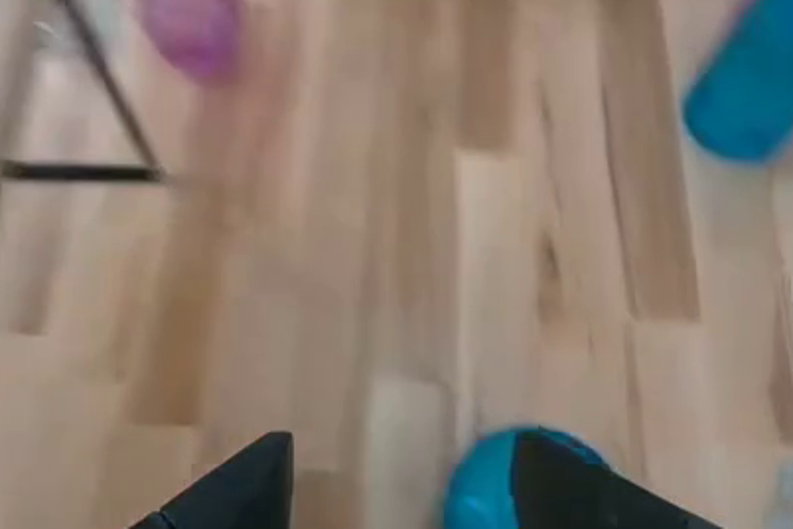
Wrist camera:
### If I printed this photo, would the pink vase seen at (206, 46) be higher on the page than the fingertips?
yes

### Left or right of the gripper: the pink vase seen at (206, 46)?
left

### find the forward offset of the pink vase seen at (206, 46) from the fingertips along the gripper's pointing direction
32.6 cm

